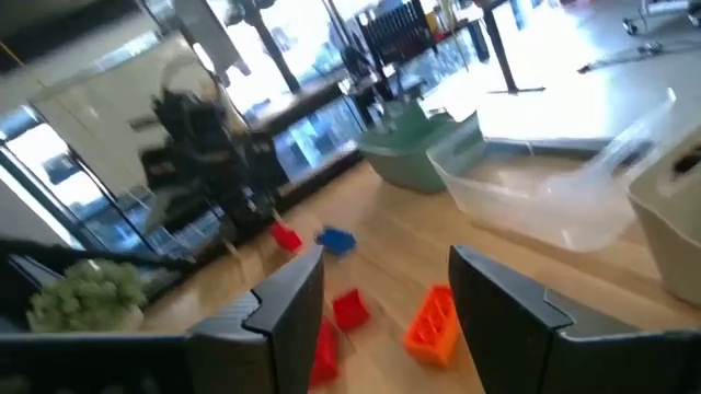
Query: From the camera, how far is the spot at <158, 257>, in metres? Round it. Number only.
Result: 0.67
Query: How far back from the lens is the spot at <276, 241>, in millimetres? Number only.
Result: 590
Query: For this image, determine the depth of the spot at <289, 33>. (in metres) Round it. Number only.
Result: 2.90
